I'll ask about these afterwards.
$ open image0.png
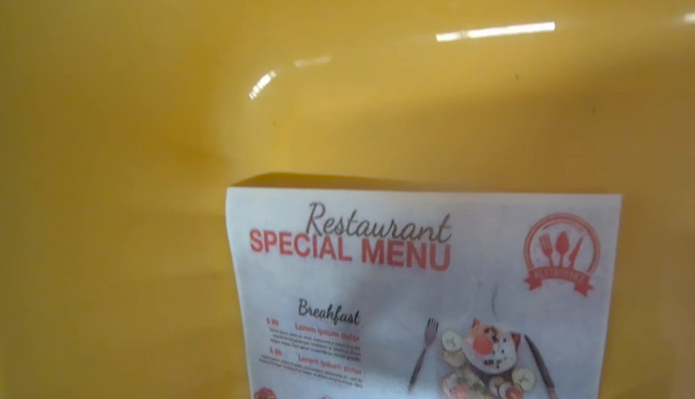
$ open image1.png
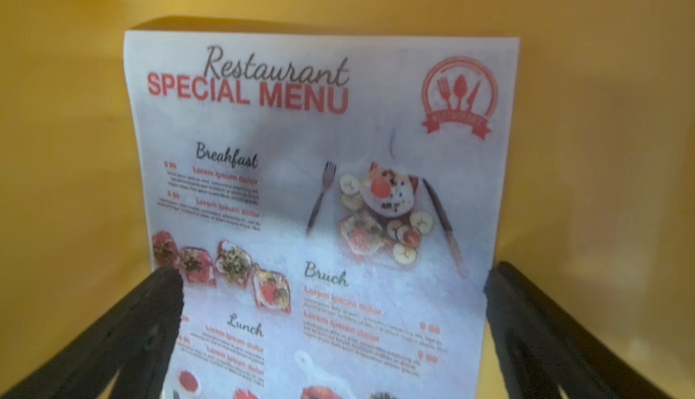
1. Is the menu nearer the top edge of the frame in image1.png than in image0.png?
Yes.
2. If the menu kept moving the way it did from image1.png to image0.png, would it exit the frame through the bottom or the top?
The bottom.
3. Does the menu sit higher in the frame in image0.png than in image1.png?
No.
